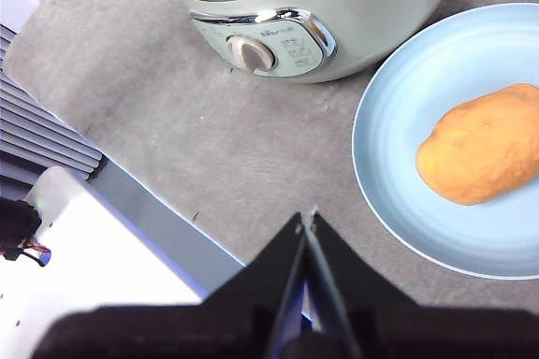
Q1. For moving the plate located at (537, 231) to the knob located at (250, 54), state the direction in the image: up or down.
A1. up

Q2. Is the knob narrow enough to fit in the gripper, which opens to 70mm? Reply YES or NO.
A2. YES

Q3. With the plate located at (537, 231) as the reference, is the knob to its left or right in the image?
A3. left

